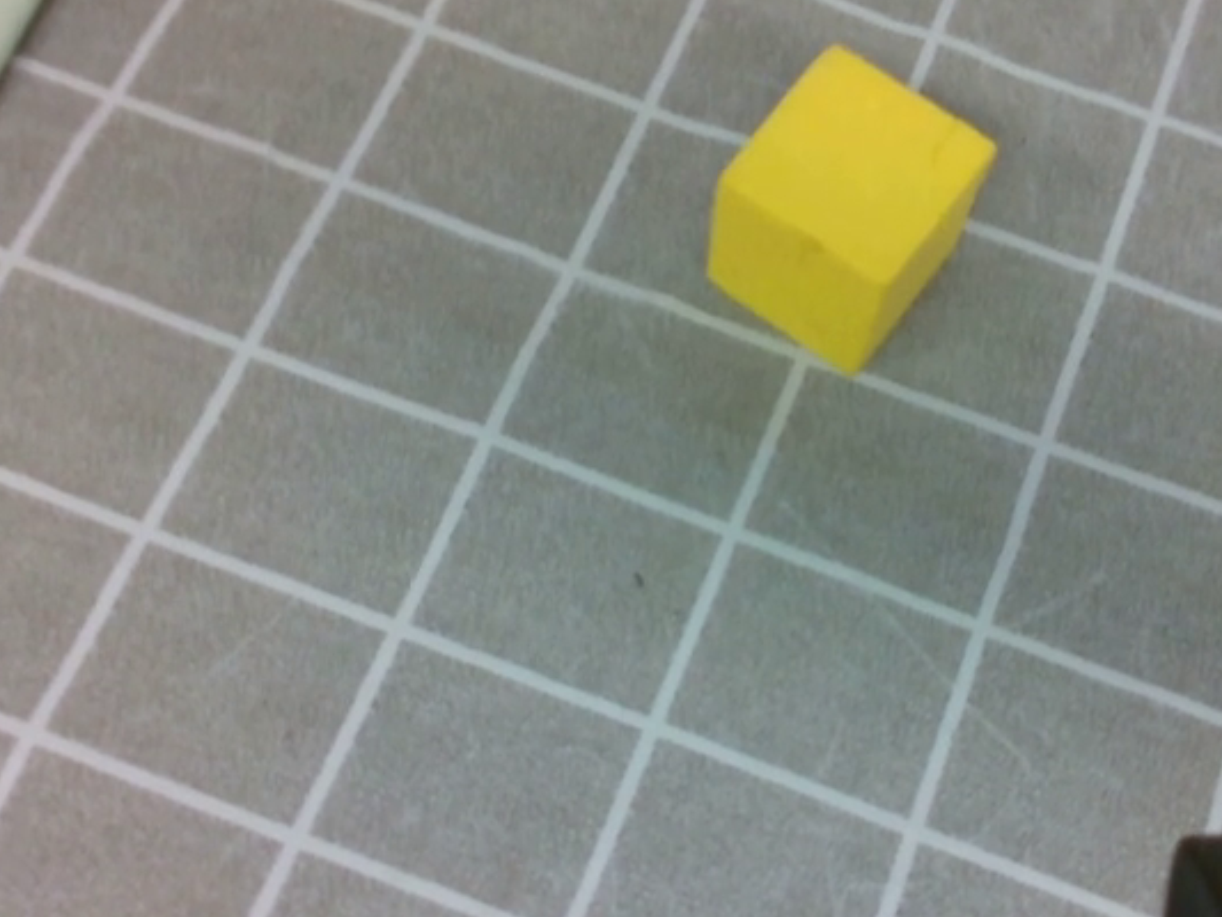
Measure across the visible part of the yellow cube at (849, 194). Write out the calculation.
Physical size ≈ 4.9 cm
Endpoints: (765, 322), (917, 93)
Size in the image = sqrt((917 - 765)^2 + (322 - 93)^2) = 275 px
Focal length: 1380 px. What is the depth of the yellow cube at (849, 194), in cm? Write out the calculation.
Depth = focal length * physical size / size in the image = 1380 * 4.9 / 275 = 24.6 cm
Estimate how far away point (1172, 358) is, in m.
0.273
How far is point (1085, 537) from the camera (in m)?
0.260
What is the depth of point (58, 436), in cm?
25.4
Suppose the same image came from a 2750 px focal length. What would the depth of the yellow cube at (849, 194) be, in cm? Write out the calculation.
Depth = focal length * physical size / size in the image = 2750 * 4.9 / 275 = 49.0 cm
